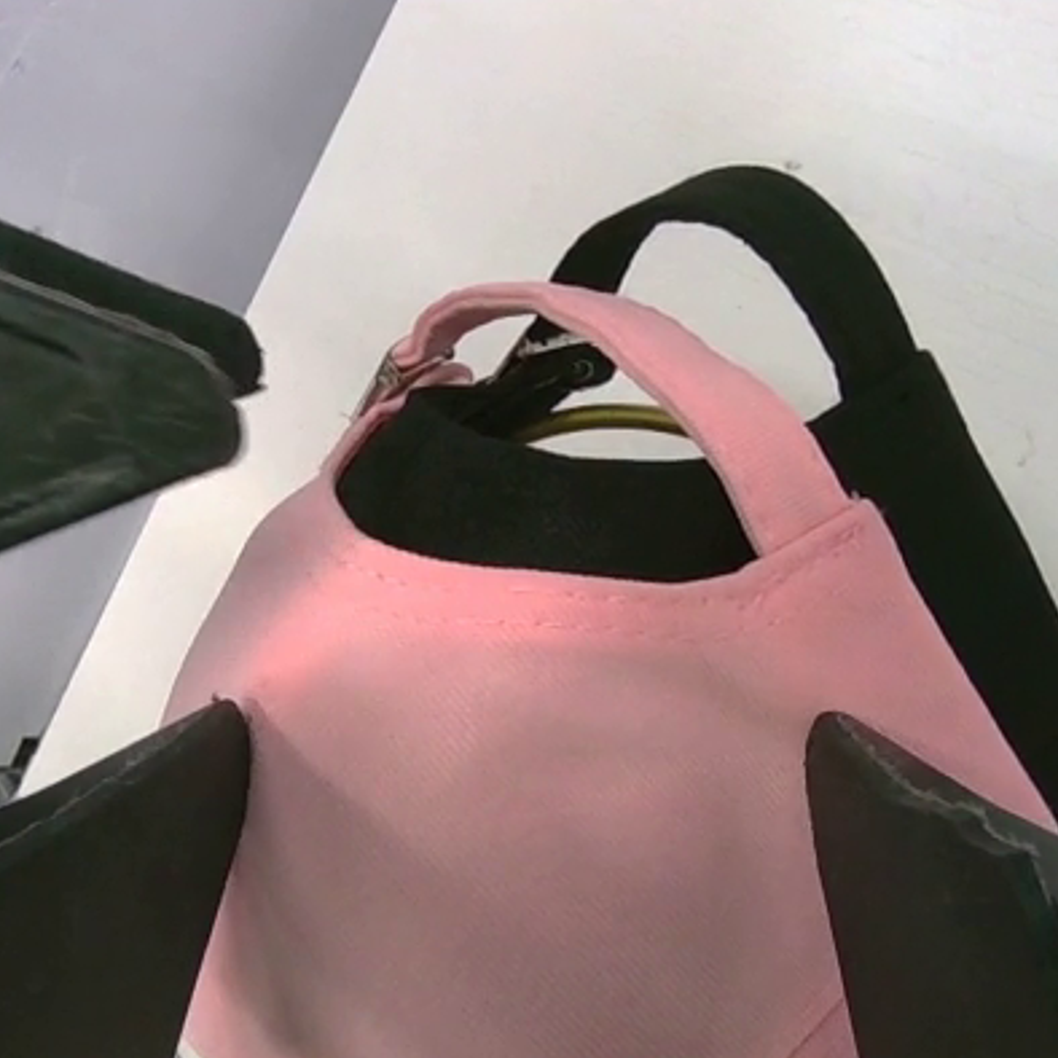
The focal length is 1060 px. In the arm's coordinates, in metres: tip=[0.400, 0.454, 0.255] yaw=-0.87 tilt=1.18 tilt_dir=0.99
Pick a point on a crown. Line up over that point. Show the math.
Crown: at (570, 874)
Where the gripper would land: (525, 737)
Error right in the image ≈ 0.011 m
Error up in the image ≈ -0.018 m
Image right, in the arm's axes = (cos(yaw), sin(yaw)) = (cos(-0.87), sin(-0.87)) = (0.645, -0.764)
Image up, in the arm's axes = (-sin(yaw), cos(yaw)) = (0.764, 0.645)
Move = error right × image right + error up × image up = 0.011 × (0.645, -0.764) + (-0.018) × (0.764, 0.645) = (-0.007, -0.020) m
Goal = tip + move = (0.400, 0.454) + (-0.007, -0.020) = (0.393, 0.434) m
Length of the move = √((-0.007)² + (-0.020)²) = 0.021 m
Lined up before moving (within 0.02 m)? 0.021 ≥ 0.02, so no
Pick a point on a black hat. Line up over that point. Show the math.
Black hat: at (973, 605)
Where the gripper would land: (525, 737)
Error right in the image ≈ 0.052 m
Error up in the image ≈ 0.021 m
Image right, in the arm's axes = (cos(yaw), sin(yaw)) = (cos(-0.87), sin(-0.87)) = (0.645, -0.764)
Image up, in the arm's axes = (-sin(yaw), cos(yaw)) = (0.764, 0.645)
Move = error right × image right + error up × image up = 0.052 × (0.645, -0.764) + 0.021 × (0.764, 0.645) = (0.050, -0.026) m
Goal = tip + move = (0.400, 0.454) + (0.050, -0.026) = (0.450, 0.428) m
Length of the move = √(0.050² + (-0.026)²) = 0.056 m
Lined up before moving (within 0.02 m)? 0.056 ≥ 0.02, so no
